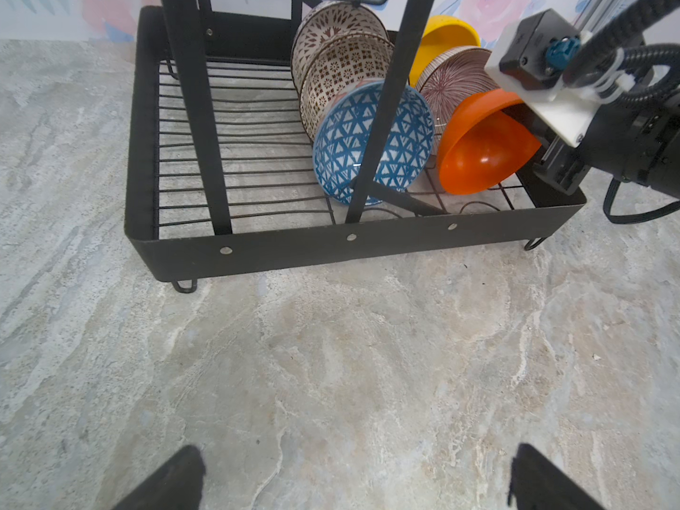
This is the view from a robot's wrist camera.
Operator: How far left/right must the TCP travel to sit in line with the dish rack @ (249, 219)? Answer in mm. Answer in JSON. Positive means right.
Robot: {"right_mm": -103}
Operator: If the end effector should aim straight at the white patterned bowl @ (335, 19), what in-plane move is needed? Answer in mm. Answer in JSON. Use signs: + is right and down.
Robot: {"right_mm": -18, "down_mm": -161}
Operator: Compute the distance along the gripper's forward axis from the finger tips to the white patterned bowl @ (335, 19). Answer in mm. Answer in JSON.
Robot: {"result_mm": 332}
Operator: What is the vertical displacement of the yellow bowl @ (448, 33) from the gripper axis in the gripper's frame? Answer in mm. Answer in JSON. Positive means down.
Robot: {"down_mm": -159}
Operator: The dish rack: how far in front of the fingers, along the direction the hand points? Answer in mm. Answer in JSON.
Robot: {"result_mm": 247}
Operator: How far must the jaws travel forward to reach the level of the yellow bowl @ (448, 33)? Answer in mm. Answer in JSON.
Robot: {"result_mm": 387}
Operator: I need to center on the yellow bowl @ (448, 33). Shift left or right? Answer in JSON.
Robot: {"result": "right"}
